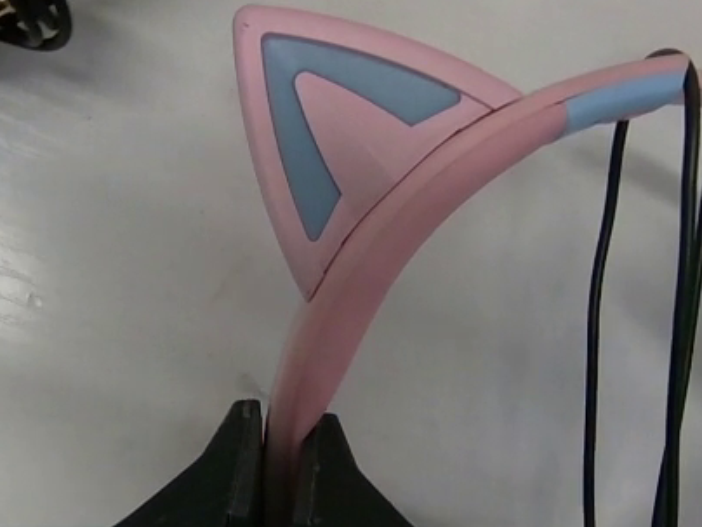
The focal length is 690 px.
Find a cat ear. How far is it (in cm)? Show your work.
Pixel: (348, 103)
Edges: (239, 12), (398, 180)
Span in the image = sqrt((398 - 239)^2 + (180 - 12)^2) = 231 px
Real span ≈ 4.2 cm
Depth = focal length * real span / span in the image = 690 * 4.2 / 231 = 12.5 cm
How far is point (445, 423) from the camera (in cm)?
20.6
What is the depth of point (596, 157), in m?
0.213
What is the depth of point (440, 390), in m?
0.204
